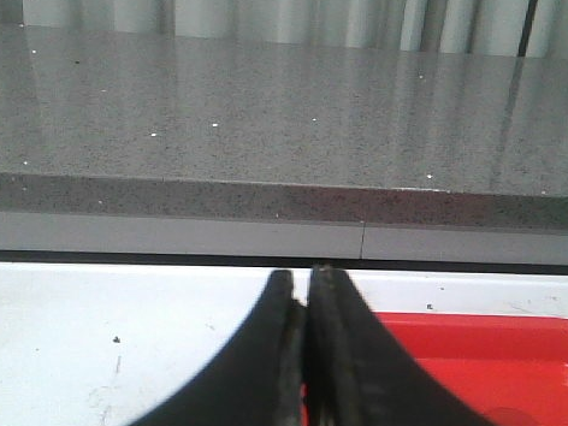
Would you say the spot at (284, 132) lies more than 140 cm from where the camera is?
no
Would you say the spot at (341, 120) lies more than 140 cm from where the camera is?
no
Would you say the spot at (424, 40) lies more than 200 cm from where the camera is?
no
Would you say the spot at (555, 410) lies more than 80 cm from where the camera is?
no
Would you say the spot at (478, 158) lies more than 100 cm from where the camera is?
no
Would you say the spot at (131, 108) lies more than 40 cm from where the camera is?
yes
